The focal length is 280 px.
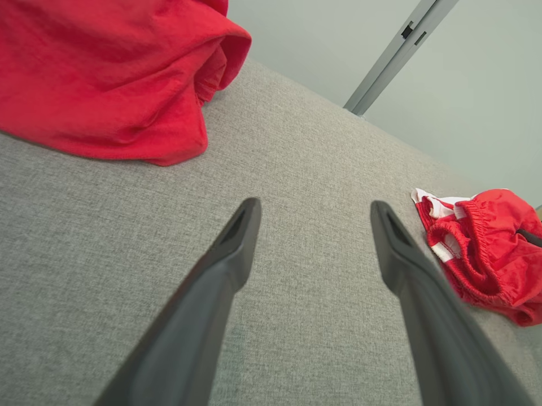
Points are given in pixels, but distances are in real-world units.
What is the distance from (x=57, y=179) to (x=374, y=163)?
294 millimetres

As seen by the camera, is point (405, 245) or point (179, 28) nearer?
point (405, 245)

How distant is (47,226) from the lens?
0.149m

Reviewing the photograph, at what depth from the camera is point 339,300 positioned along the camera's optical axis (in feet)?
0.637

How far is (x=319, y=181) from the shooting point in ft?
0.840

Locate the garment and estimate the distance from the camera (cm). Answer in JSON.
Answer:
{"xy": [494, 265], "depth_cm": 25.2}

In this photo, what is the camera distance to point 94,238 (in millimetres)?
155

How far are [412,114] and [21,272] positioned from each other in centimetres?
80.3

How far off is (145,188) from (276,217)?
8.9 cm

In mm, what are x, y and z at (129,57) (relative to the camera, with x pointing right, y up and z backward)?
(-87, 90, -175)

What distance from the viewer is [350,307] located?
194mm

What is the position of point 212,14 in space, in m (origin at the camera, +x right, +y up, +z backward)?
(-0.040, 0.127, -0.185)

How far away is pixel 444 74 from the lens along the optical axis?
1.990 feet

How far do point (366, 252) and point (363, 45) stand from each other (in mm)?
554

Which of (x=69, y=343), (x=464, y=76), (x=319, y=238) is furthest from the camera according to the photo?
(x=464, y=76)

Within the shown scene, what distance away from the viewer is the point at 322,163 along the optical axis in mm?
275

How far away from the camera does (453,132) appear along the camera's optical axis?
718 mm

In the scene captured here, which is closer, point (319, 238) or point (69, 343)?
point (69, 343)
